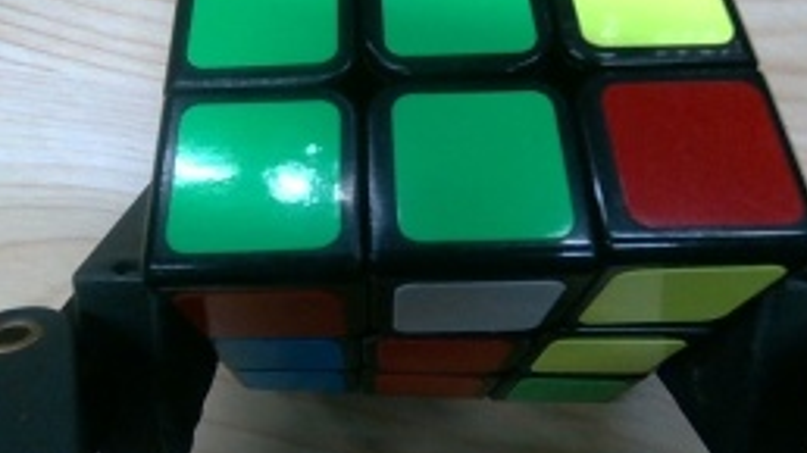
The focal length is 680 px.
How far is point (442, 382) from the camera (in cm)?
8.2
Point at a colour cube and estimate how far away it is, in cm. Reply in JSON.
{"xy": [483, 198], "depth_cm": 5.4}
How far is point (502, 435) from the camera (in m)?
0.10
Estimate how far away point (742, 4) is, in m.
0.14
